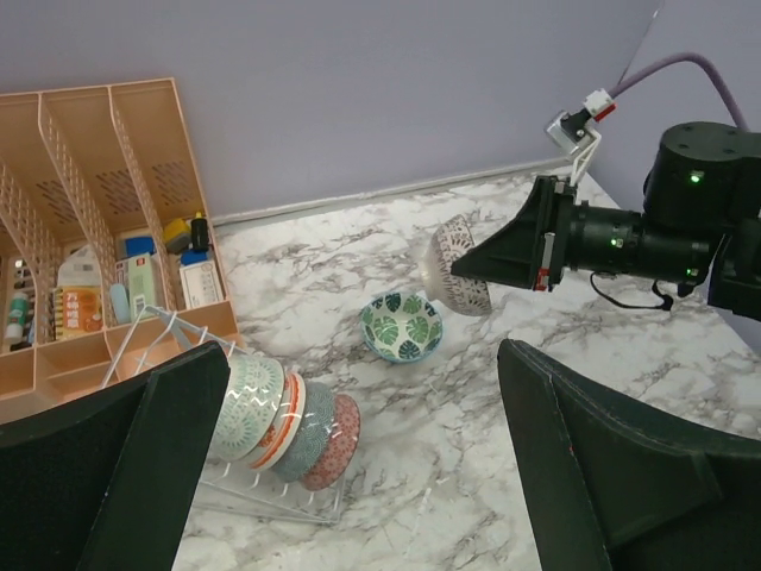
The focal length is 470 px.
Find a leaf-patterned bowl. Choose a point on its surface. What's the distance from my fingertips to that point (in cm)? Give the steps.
Where the fingertips would meet: pixel (362, 349), depth ≈ 14.9 cm
Leaf-patterned bowl: pixel (402, 327), depth ≈ 74.5 cm
Forward = object depth - fingertip depth = 74.5 - 14.9 = 59.6 cm
Right of the fingertips ≈ 3.5 cm
Down from the fingertips ≈ 3.9 cm
Straight-line distance = √(forward² + right² + down²) = √(59.6² + 3.5² + 3.9²) = 59.8 cm
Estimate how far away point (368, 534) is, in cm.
57.2
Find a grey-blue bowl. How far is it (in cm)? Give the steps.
Location: (307, 446)
Edge pixels: (289, 482), (327, 387)
Apparent size = √((327 - 289)² + (482 - 387)²) = 102 px
Physical size ≈ 10.8 cm
Distance = focal length · physical size / apparent size = 470 · 10.8 / 102 = 49.8 cm
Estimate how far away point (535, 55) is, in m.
0.840
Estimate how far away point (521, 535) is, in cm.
58.9
